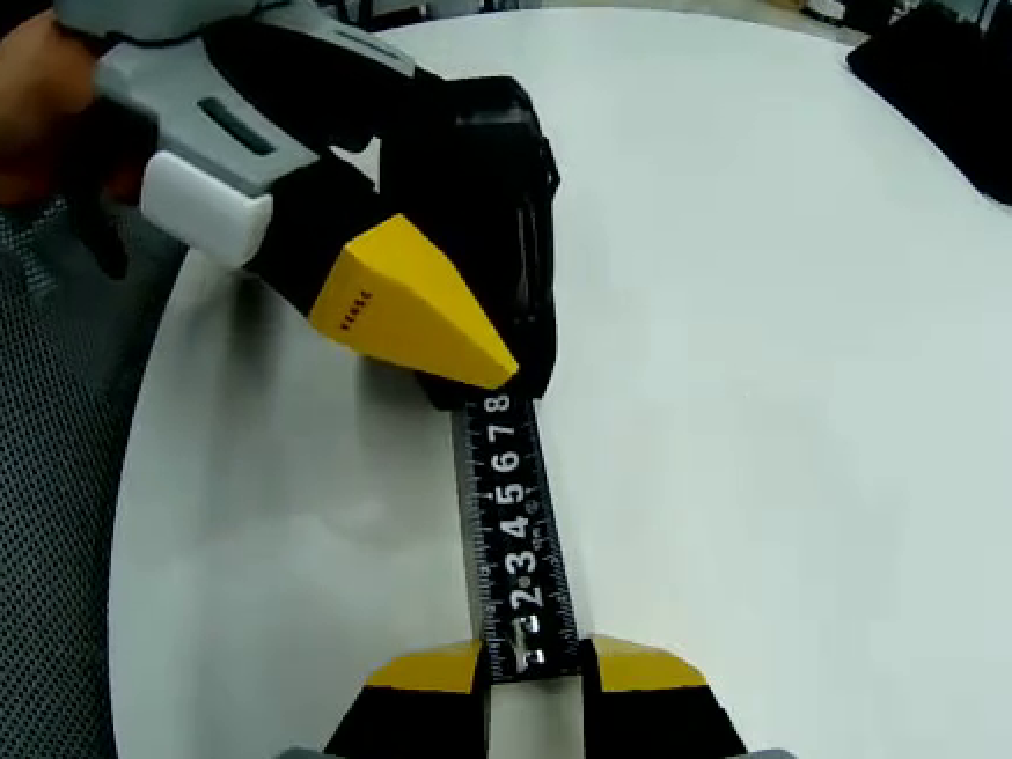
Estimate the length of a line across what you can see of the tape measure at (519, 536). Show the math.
Physical size: about 2.5 cm
Endpoints: (463, 547), (557, 529)
Size in pixels = sqrt((557 - 463)^2 + (547 - 529)^2) = 96 px
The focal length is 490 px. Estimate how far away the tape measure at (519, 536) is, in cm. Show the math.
Depth = focal length * physical size / size in pixels = 490 * 2.5 / 96 = 12.8 cm
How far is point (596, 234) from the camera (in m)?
0.20
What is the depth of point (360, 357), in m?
0.17
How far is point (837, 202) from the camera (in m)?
0.21
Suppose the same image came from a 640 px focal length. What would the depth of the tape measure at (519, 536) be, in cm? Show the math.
Depth = focal length * physical size / size in pixels = 640 * 2.5 / 96 = 16.7 cm
